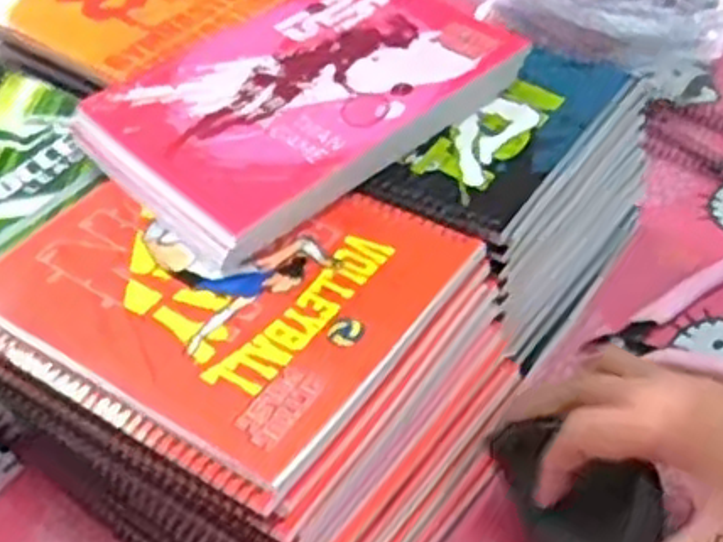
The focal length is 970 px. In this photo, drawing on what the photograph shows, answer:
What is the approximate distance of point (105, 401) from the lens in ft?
1.412

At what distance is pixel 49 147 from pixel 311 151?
6.42 inches

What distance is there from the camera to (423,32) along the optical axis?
54.0 cm

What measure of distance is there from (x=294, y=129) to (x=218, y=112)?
0.045 meters

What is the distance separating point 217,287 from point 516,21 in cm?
34.8

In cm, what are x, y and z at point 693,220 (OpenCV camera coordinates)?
(21.0, -3.2, 59.6)

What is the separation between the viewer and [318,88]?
0.518 m

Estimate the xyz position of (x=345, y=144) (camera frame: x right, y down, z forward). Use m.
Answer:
(-0.007, -0.064, 0.482)

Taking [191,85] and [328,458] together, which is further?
[191,85]

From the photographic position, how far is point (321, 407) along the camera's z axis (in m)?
0.401

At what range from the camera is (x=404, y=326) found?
1.392ft

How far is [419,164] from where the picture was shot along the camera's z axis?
0.497 metres

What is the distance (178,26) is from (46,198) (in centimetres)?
16.1

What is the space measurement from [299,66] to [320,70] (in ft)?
0.041

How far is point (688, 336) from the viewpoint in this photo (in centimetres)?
54.0

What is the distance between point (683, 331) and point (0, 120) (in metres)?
0.412

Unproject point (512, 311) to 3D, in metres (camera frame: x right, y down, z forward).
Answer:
(0.077, 0.020, 0.490)

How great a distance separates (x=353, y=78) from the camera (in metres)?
0.518

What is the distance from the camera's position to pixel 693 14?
63.5cm
